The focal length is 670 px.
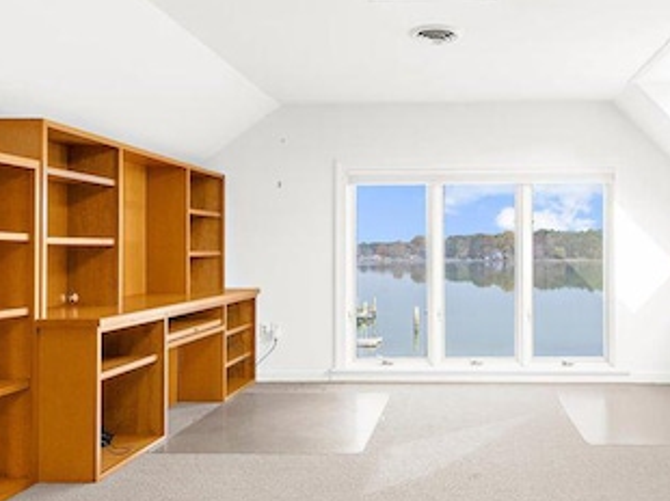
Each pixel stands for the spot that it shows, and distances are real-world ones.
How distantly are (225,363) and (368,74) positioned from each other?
2.54 metres

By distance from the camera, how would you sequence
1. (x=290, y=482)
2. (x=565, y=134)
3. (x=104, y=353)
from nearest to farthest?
(x=290, y=482)
(x=104, y=353)
(x=565, y=134)

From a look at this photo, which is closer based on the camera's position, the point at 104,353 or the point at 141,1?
the point at 141,1

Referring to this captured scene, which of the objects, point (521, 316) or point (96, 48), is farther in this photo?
point (521, 316)

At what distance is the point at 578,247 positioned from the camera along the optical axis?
5.93 metres

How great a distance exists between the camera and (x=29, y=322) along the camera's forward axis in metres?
3.70

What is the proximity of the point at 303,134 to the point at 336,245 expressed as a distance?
41.6 inches

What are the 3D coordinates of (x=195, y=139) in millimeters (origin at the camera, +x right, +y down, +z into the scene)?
(-1121, -935, 5932)

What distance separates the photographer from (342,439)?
425 centimetres

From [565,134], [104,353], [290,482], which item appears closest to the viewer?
[290,482]

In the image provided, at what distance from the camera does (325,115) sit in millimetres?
6274

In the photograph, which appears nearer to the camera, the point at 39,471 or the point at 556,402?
the point at 39,471

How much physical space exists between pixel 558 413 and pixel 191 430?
8.34 ft

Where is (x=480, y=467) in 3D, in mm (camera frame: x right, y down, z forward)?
(803, 1179, 3554)

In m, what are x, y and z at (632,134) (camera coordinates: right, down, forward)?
(2.67, -1.04, 5.67)

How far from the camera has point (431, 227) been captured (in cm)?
615

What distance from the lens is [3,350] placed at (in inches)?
147

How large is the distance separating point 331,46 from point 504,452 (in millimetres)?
2792

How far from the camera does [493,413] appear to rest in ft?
15.5

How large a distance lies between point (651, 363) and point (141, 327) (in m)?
4.21

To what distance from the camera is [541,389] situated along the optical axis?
18.1ft

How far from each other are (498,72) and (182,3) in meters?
2.33

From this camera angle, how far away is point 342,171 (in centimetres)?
623
